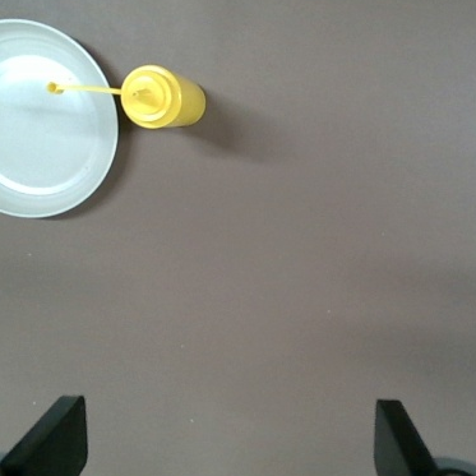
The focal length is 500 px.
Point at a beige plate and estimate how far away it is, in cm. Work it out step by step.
Location: (22, 121)
Endpoints: (22, 19), (22, 217)
Size in the image = 217 − 19 = 198 px
Physical size ≈ 19.9 cm
Distance from the camera = focal length × physical size ÷ size in the image = 500 × 19.9 ÷ 198 = 50.3 cm
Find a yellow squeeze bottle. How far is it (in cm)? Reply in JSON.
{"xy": [163, 100], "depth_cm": 36.9}
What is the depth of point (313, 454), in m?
0.594
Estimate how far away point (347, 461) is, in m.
0.593
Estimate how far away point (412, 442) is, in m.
0.121
